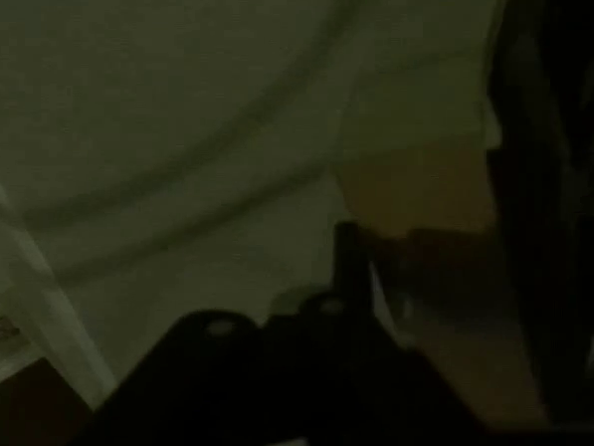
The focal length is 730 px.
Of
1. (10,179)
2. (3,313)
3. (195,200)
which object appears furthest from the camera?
(3,313)

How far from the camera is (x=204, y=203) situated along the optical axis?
21.4 centimetres

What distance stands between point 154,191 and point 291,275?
0.053m

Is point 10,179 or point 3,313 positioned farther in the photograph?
point 3,313

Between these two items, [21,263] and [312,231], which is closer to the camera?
[21,263]

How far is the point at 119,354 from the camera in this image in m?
0.208

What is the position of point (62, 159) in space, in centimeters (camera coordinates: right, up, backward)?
(-6.0, 1.6, -19.1)

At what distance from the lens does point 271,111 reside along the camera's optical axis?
220mm

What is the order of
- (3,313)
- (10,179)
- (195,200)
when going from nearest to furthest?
(10,179)
(195,200)
(3,313)

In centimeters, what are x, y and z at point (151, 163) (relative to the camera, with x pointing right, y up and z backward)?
(-4.0, 1.7, -20.4)

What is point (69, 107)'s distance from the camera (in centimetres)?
18.9

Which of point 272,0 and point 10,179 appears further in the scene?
point 272,0

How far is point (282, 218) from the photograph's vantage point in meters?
0.229

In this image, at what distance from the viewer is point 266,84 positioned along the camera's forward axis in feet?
0.715

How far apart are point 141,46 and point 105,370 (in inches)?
3.51

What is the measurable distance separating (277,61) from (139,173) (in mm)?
53

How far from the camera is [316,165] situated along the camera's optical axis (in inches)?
9.12

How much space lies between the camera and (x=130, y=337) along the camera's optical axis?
209mm

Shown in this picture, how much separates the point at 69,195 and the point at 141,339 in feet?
0.152

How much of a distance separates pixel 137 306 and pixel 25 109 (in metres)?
0.061

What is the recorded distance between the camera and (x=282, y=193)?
8.94 inches

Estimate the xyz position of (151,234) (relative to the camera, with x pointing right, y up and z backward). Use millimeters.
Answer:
(-40, -3, -207)
